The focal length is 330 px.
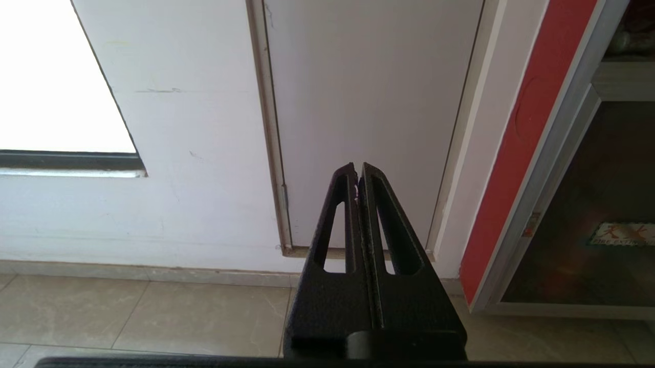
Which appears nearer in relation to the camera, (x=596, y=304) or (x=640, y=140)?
(x=640, y=140)

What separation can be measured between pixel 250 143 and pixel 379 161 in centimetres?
38.9

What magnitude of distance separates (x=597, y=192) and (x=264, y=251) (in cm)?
104.4

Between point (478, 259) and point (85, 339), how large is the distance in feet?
4.756

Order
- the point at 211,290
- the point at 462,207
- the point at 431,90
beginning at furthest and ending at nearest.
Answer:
the point at 211,290
the point at 462,207
the point at 431,90

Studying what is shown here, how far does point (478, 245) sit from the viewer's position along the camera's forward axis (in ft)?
3.429

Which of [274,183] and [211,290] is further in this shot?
[211,290]

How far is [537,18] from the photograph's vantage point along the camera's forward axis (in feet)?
2.351

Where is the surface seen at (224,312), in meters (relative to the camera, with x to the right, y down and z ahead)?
(-0.400, 0.488, 1.292)

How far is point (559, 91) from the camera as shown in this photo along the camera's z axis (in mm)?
652

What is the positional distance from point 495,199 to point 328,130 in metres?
0.511

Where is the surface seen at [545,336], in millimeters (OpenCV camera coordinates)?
(755, 516, 1136)

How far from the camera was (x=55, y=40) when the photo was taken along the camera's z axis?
92.2cm

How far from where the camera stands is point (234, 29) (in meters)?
0.790

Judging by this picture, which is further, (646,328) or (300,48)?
(646,328)

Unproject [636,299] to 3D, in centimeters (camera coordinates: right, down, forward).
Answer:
(93.4, 33.8, 99.0)

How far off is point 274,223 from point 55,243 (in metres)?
0.986

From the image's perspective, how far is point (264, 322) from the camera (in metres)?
1.250

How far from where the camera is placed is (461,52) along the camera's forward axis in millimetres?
808

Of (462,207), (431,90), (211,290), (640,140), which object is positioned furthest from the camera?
(211,290)

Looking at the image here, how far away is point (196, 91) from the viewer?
2.944ft

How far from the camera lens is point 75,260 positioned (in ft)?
4.760

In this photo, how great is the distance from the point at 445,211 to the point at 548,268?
0.325 meters
